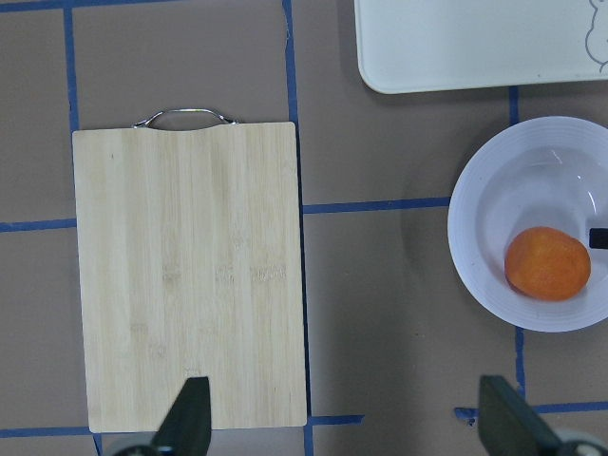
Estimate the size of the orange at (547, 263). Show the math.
True size ≈ 7.0 cm
Edges: (531, 296), (563, 232)
Size in the image = √((563 - 531)² + (296 - 232)²) = 72 px
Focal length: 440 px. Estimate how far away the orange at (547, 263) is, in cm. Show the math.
Distance = focal length × true size / size in the image = 440 × 7.0 / 72 = 42.8 cm
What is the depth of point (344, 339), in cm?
49.2
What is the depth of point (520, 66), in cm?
47.7
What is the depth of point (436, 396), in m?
0.49
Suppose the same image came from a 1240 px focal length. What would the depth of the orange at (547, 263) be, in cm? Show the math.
Distance = focal length × true size / size in the image = 1240 × 7.0 / 72 = 120.6 cm
